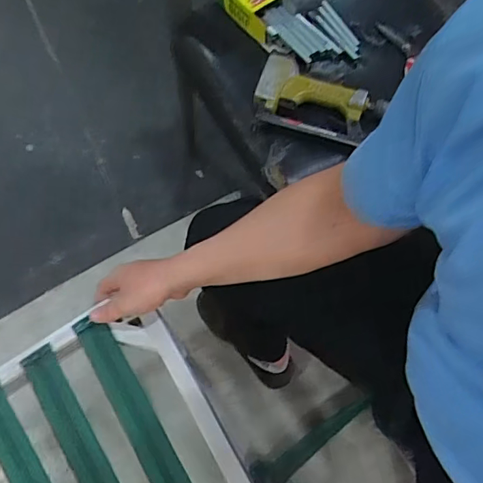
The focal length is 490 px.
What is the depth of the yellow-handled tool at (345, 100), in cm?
73.4
